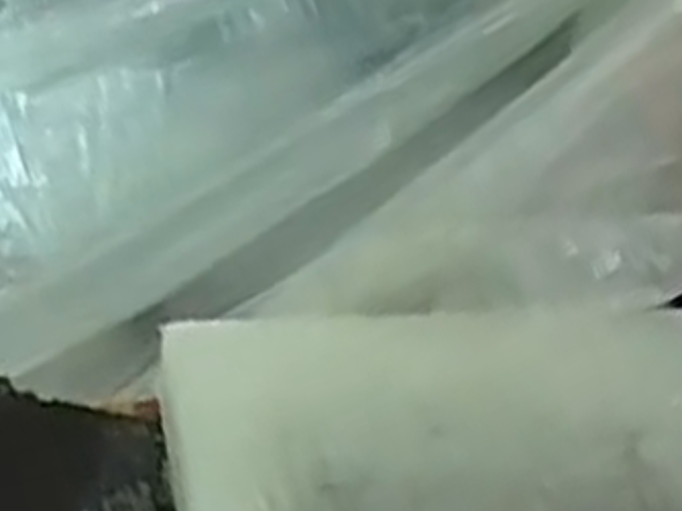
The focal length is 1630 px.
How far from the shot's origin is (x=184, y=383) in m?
0.643

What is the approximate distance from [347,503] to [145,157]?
0.340 m

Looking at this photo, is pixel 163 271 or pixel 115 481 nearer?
pixel 115 481

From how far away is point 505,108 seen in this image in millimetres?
702

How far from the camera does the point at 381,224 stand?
2.314ft

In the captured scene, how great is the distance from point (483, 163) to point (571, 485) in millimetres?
151

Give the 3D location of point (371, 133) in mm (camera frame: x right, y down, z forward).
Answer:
(14, -55, 731)

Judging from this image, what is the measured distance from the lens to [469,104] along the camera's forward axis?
0.713 m

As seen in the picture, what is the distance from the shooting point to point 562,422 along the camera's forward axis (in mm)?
637

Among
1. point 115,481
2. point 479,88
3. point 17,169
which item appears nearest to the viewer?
point 115,481

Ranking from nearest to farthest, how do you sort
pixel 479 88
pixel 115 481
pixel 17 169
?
pixel 115 481, pixel 479 88, pixel 17 169

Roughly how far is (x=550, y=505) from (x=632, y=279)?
11.3cm

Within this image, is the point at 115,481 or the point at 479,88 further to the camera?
the point at 479,88

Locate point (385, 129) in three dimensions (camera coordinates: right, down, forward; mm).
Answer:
(20, -57, 729)

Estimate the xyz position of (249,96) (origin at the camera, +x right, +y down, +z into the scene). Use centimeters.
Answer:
(-4.8, -8.4, 85.7)

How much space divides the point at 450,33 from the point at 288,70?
5.84 inches

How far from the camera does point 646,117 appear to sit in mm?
658

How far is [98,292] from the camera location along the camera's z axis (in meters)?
0.779

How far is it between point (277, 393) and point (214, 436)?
30 mm

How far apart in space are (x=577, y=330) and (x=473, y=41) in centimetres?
13.8

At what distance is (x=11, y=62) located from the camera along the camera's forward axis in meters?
0.807

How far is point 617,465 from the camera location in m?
0.629
